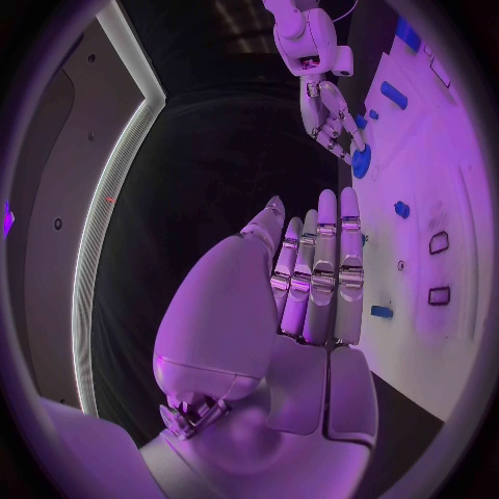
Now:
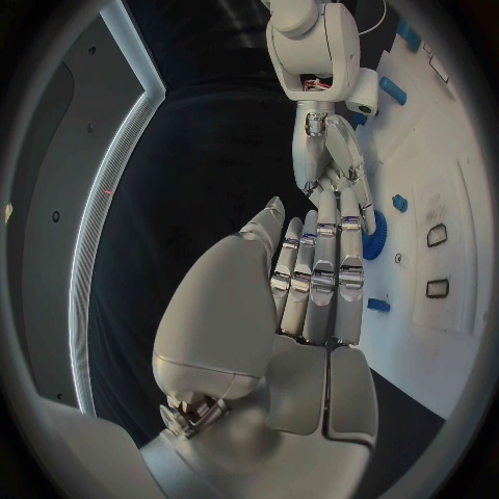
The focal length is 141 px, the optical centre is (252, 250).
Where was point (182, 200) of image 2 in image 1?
[183, 205]
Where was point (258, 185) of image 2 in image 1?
[258, 190]
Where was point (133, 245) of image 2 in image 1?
[134, 251]
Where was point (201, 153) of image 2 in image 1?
[201, 158]
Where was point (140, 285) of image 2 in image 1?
[142, 291]
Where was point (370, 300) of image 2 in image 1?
[373, 307]
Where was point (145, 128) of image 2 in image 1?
[144, 133]
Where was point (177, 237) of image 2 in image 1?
[178, 243]
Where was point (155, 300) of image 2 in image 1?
[157, 307]
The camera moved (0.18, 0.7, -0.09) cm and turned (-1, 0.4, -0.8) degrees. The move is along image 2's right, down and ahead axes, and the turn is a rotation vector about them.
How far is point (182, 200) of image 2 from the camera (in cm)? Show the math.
Same point in image 1: (183, 205)
Lens distortion: too large to triangulate
Depth by eye ≈ 68.8 cm
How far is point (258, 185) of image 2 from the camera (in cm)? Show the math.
Same point in image 1: (258, 190)
Lens distortion: too large to triangulate
Depth by eye ≈ 62.9 cm
